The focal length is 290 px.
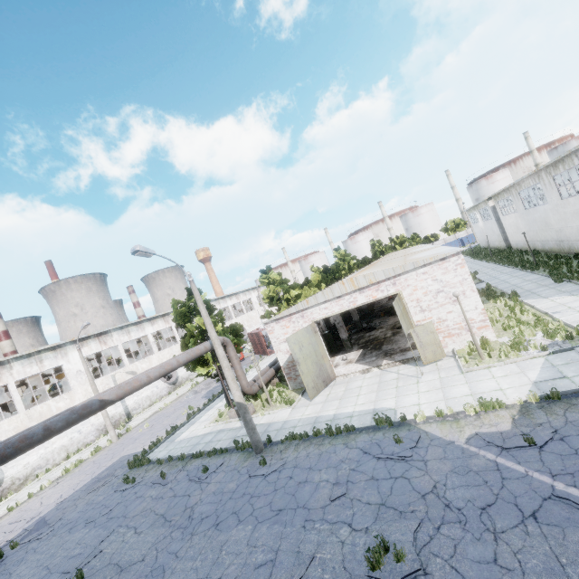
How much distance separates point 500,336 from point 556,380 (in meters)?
5.40

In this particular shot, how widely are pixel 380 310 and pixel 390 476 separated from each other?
2705 centimetres

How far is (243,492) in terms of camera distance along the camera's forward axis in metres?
10.9

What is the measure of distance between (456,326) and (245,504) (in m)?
13.1

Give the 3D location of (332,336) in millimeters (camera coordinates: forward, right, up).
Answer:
(24391, 3620, -4002)

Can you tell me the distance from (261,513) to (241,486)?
7.24ft

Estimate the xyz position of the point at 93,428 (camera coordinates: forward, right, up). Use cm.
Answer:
(2772, -1875, -1330)

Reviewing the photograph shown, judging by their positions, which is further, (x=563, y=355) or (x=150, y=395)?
(x=150, y=395)

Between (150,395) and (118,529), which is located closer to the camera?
(118,529)

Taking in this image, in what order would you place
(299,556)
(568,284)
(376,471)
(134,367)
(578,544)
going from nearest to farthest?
(578,544) < (299,556) < (376,471) < (568,284) < (134,367)

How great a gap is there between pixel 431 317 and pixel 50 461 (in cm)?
3175

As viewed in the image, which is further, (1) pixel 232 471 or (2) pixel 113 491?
(2) pixel 113 491

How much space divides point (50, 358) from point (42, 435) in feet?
73.4

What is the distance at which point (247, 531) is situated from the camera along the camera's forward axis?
8.96m

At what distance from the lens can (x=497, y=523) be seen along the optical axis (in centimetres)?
633

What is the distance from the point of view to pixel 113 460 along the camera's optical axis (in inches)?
797

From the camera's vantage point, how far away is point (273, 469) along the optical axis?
11508mm

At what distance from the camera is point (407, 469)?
886 cm

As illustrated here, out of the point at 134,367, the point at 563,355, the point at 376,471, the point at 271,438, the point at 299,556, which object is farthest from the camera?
the point at 134,367

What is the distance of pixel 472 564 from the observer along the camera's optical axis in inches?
227

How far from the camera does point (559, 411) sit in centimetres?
872

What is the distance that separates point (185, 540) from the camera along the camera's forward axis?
31.7 feet

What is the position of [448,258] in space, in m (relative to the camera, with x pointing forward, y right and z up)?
(15.27, 8.38, 1.65)
